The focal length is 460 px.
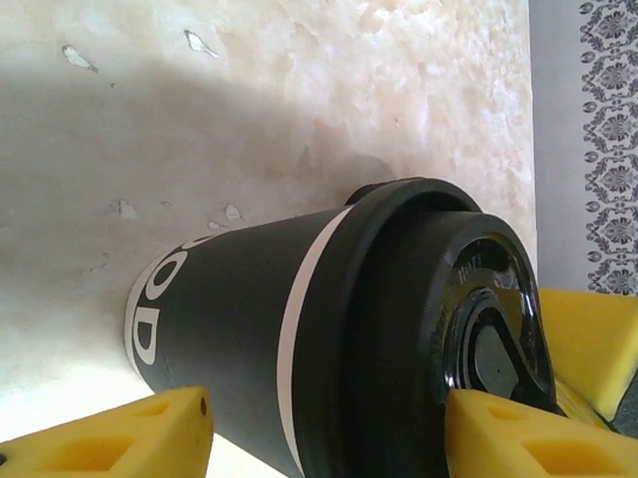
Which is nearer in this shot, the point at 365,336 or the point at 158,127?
the point at 365,336

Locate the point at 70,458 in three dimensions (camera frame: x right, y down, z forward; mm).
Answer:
(-38, 34, 70)

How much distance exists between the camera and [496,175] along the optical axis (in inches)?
17.04

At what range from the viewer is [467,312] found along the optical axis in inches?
3.96

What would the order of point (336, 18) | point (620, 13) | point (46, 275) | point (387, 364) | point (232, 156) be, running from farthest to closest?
point (620, 13), point (336, 18), point (232, 156), point (46, 275), point (387, 364)

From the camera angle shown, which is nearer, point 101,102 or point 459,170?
point 101,102

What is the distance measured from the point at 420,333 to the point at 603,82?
58.1cm

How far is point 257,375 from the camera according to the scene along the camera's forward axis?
0.331 ft

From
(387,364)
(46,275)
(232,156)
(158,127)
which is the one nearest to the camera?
(387,364)

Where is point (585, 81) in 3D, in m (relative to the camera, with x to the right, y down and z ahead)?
(0.319, -0.188, 0.544)

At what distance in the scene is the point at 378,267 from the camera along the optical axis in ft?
0.314

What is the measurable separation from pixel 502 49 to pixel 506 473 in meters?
0.476

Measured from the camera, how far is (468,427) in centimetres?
7.9

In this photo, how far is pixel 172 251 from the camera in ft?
0.571

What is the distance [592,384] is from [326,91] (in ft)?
0.631

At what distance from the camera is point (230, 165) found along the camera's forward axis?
205 mm

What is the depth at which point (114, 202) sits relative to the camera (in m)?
0.166

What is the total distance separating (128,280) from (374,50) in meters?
0.208

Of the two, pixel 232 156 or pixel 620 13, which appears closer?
pixel 232 156

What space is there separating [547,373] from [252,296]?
83mm

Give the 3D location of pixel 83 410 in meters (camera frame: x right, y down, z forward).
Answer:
(-0.080, 0.059, 0.156)

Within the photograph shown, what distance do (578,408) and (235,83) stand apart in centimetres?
18.0

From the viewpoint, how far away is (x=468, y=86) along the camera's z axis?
1.289 feet
